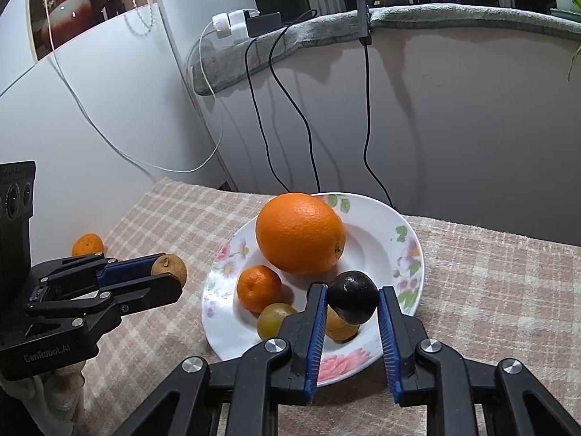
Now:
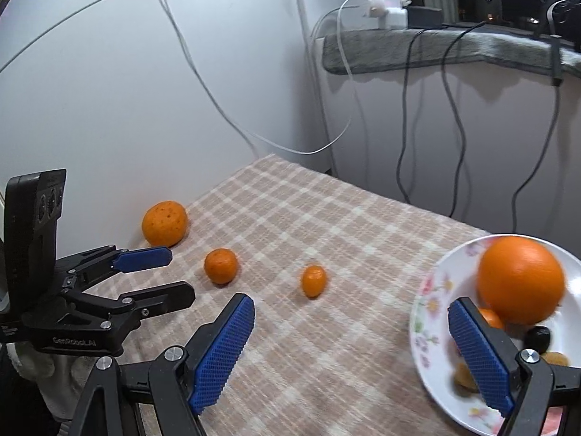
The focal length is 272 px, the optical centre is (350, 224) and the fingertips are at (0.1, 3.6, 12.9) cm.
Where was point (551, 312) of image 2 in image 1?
[334, 259]
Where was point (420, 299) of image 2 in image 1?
[216, 264]
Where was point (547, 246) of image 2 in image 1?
[346, 198]
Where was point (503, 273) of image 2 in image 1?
[272, 230]
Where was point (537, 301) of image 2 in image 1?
[312, 251]
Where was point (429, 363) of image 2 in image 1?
[213, 314]
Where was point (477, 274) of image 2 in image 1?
[260, 236]
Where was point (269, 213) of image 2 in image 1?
[154, 226]
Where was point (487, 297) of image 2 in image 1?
[265, 254]
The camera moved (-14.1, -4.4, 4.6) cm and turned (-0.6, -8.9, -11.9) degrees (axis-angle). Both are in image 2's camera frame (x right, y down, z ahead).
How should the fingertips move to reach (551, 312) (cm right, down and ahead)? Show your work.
In image 1: (334, 259)
Lens distortion: too large to triangulate
Estimated depth ≈ 14.9 cm
Right of the camera ≈ 14.6 cm
Down from the camera ≈ 6.3 cm
Offset = (right, down, depth) − fingertips = (14.6, 6.3, 14.9) − (0.1, 3.6, 12.9) = (14.5, 2.7, 2.0) cm
Would closing now pinch that exact spot? no
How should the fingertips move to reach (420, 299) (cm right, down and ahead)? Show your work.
In image 1: (216, 264)
Lens distortion: too large to triangulate
Estimated depth ≈ 19.1 cm
Right of the camera ≈ 5.2 cm
Down from the camera ≈ 5.5 cm
Offset = (right, down, depth) − fingertips = (5.2, 5.5, 19.1) − (0.1, 3.6, 12.9) = (5.1, 1.9, 6.2) cm
Would closing now pinch that exact spot? no
